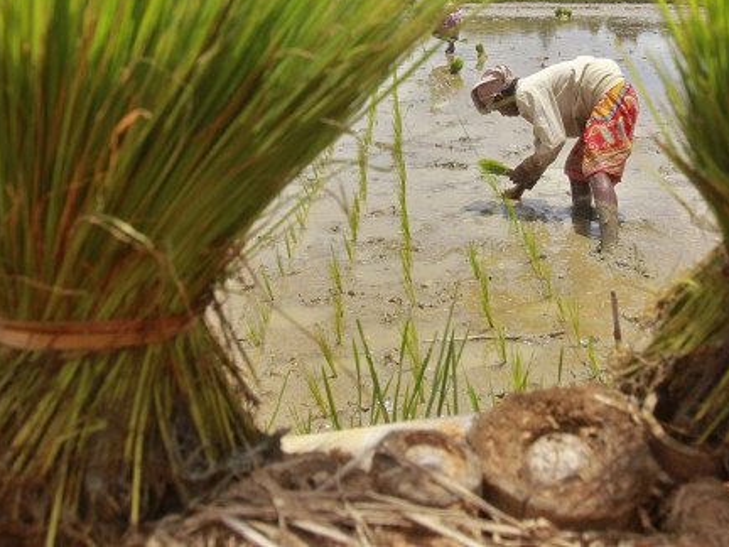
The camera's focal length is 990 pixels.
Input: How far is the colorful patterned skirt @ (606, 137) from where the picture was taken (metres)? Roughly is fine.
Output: 4.96 metres
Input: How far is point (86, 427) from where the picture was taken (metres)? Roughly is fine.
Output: 1.38 metres
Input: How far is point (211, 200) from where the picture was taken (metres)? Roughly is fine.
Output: 1.43 metres
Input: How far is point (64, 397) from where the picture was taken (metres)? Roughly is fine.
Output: 1.40 metres
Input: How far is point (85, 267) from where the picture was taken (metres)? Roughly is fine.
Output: 1.39 metres
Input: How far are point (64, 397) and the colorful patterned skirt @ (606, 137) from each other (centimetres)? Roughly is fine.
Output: 382 centimetres
